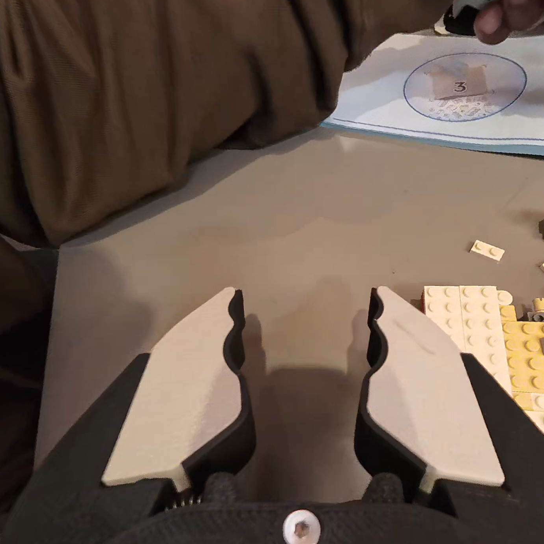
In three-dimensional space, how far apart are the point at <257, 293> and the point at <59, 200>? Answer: Around 149mm
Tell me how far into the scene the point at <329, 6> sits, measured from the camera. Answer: Around 195mm
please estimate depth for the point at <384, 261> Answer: Around 187mm
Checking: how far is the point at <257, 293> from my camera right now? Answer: Around 199mm
